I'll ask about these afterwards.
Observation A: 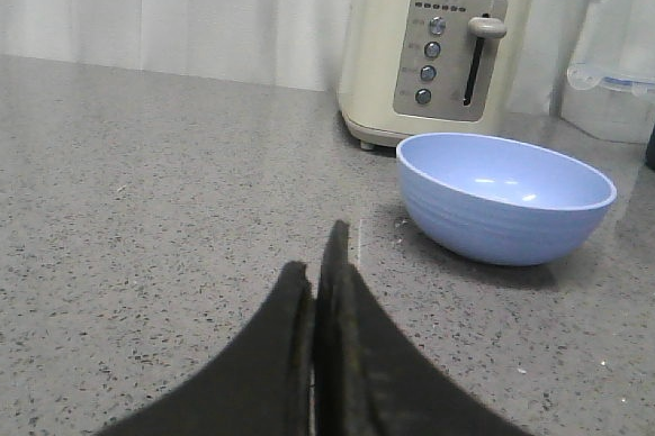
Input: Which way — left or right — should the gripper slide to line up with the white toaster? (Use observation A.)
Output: right
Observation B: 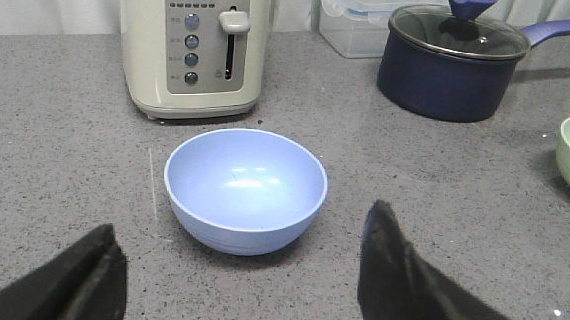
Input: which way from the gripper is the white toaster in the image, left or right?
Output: left
